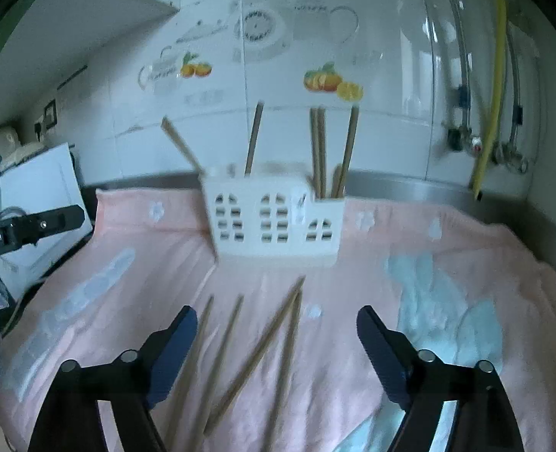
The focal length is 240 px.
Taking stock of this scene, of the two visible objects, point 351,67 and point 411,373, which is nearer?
point 411,373

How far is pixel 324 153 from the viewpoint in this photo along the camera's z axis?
0.237m

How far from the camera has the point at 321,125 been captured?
0.207 metres

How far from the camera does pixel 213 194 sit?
0.303 meters

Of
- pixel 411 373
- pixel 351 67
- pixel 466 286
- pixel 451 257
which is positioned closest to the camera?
pixel 411 373

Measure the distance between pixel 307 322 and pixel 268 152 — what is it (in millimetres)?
296

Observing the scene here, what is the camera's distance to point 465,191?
0.347 m

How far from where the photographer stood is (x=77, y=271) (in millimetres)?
345

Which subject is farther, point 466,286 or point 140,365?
point 466,286

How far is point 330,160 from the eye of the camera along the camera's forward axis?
0.404 metres

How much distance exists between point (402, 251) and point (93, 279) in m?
0.566

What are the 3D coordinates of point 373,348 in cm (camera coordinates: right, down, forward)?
(4.0, 5.0, 8.2)

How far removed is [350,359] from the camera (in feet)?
0.684

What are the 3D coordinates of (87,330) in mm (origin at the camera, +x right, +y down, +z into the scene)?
(-270, 140, 225)

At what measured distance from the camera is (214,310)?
0.912 ft

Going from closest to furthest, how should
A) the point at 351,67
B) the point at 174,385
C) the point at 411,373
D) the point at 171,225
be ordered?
1. the point at 411,373
2. the point at 174,385
3. the point at 351,67
4. the point at 171,225

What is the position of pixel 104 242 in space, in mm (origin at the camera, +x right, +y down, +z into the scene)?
(-403, 28, 438)

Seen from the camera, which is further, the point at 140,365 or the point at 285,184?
the point at 285,184

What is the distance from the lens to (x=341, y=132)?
1.231 ft

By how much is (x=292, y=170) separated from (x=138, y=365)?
320 millimetres

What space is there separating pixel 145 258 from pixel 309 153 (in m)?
0.351

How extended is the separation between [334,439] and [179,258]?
351mm

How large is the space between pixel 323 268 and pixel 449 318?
20.4 cm
